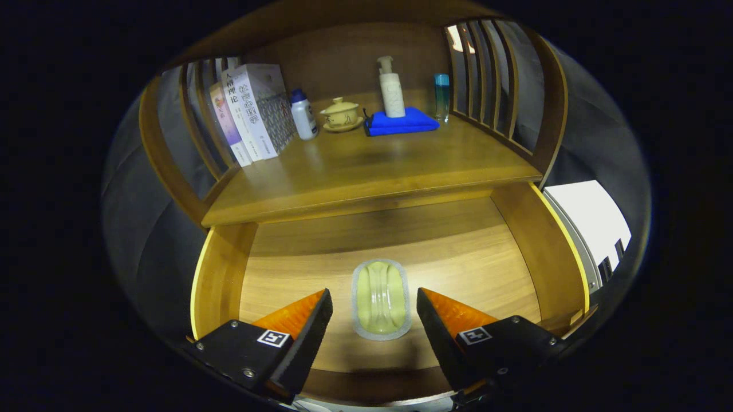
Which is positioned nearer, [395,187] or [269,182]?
[395,187]

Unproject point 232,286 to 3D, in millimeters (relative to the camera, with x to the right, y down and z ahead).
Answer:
(-240, 145, 232)

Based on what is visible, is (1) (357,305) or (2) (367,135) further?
(2) (367,135)

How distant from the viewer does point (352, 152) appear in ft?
0.938

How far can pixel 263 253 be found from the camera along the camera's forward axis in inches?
12.07

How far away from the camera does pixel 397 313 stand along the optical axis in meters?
0.198

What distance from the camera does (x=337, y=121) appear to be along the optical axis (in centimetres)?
33.0

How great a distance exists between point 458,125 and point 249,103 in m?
0.432

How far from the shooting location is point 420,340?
0.595ft

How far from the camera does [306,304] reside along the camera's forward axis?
11.1 centimetres

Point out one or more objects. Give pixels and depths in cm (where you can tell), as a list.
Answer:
- open drawer (458, 251): 26.5 cm
- counter (366, 166): 24.9 cm
- clear packet (382, 299)

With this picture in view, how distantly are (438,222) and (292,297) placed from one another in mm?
279

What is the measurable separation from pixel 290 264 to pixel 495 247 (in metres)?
0.345

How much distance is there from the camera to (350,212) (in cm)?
34.1

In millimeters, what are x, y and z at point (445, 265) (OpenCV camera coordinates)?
(109, 88, 254)

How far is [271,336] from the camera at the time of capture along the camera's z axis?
0.060m

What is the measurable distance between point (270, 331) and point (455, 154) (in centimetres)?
30.5

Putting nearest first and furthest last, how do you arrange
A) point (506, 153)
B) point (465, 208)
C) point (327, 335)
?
point (327, 335) < point (506, 153) < point (465, 208)
